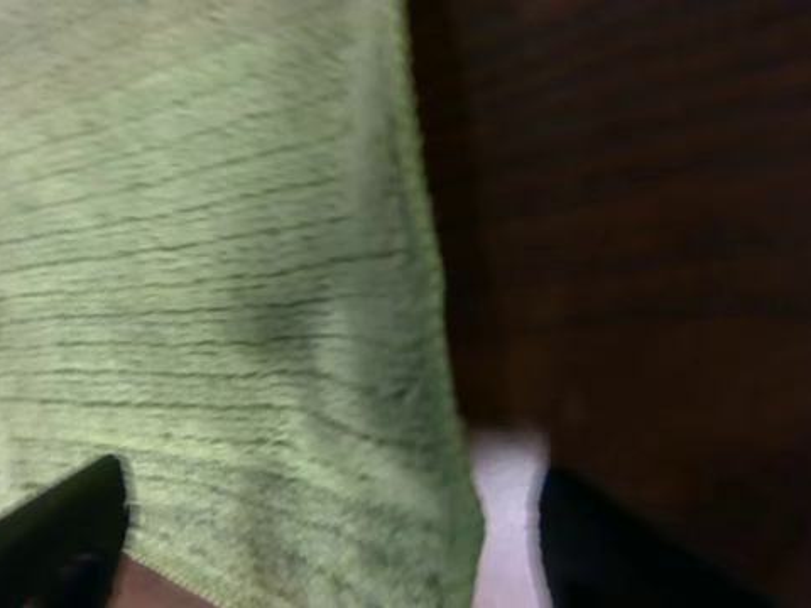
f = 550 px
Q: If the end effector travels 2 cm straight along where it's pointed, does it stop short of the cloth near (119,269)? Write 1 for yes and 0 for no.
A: 1
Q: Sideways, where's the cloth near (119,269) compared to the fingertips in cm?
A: Left 5.2 cm.
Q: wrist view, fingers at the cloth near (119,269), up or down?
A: Up.
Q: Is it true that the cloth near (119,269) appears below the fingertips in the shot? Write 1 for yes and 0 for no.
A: 0.
